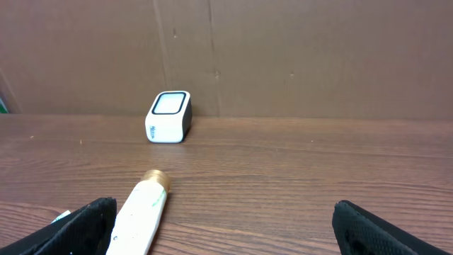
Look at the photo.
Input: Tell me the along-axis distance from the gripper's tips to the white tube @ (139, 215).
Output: 14.8 centimeters in the pointing direction.
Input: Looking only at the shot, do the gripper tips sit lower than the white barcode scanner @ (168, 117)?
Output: Yes.
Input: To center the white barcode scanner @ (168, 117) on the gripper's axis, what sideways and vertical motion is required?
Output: Shift 13.0 centimeters left and 12.7 centimeters down.
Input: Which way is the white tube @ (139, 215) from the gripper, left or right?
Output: Going by the photo, left.
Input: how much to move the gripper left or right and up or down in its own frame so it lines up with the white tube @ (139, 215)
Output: Move 11.1 centimeters left and 15.6 centimeters down.
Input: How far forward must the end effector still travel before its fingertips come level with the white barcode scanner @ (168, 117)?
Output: 41.2 centimeters in the pointing direction.
